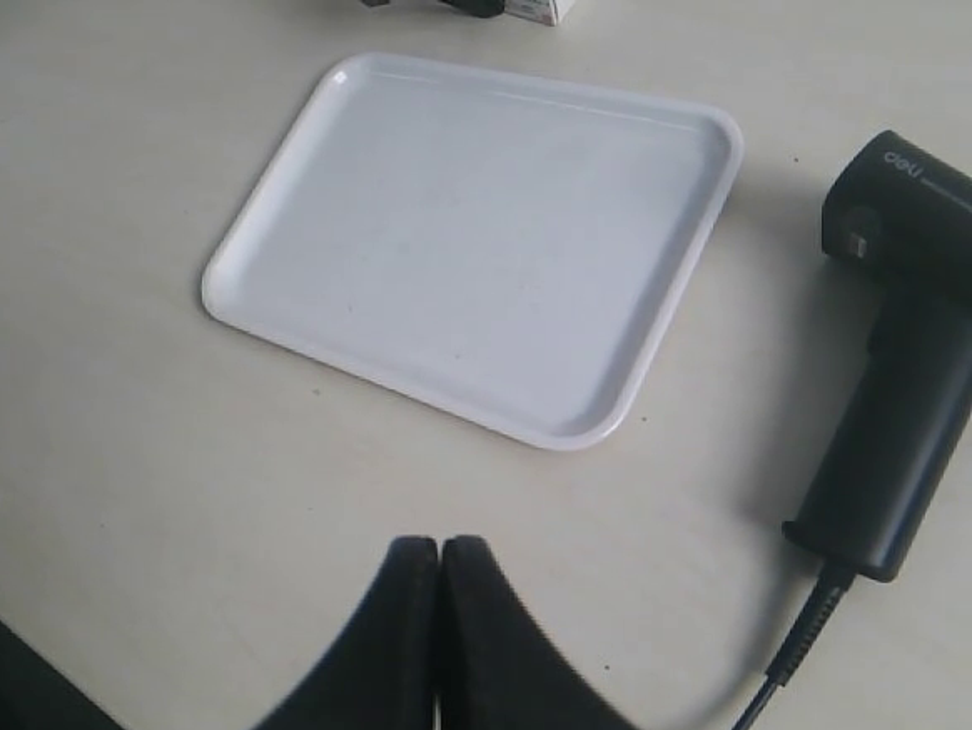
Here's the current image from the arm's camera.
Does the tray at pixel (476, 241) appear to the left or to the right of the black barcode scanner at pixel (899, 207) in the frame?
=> left
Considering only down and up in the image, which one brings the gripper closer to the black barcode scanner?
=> up
